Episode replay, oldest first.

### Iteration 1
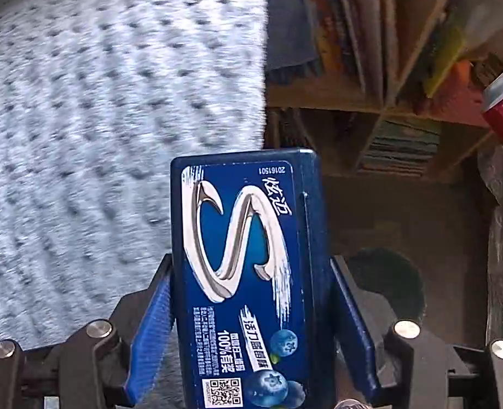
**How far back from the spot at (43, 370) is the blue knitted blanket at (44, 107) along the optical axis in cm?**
Close to 13.9 cm.

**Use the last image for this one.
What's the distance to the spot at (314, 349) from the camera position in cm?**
Close to 9.7 cm.

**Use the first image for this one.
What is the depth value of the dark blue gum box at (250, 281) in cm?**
I'd say 10.1 cm.


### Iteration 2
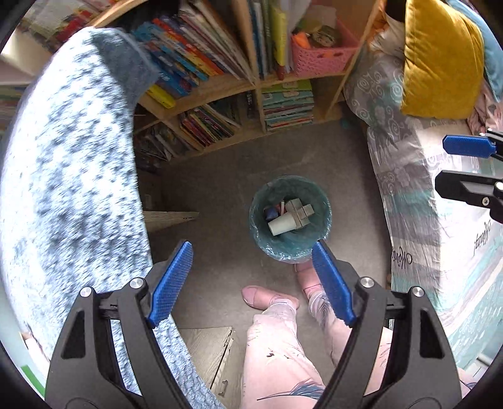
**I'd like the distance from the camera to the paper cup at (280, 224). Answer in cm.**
Somewhere near 69.6 cm.

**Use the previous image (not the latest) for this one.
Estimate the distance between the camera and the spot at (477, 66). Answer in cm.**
I'd say 51.8 cm.

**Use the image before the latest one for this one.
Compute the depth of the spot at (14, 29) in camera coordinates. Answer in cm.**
It's roughly 23.4 cm from the lens.

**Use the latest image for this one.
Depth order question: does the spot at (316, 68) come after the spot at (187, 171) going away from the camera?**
no

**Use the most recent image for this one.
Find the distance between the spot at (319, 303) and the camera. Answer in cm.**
It's 54.1 cm away.

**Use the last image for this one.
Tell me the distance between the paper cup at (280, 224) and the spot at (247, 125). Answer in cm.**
~46.5 cm

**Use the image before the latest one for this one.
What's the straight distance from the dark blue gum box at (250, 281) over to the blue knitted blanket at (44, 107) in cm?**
The distance is about 20.3 cm.

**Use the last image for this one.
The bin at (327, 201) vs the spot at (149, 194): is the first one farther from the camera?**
no

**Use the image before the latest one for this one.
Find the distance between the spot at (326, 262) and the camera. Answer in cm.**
The camera is 10.3 cm from the spot at (326, 262).

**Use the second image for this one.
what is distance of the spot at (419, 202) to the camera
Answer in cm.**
It's roughly 42.1 cm from the lens.

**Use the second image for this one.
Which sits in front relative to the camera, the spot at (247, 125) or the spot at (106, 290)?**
The closer one is the spot at (106, 290).

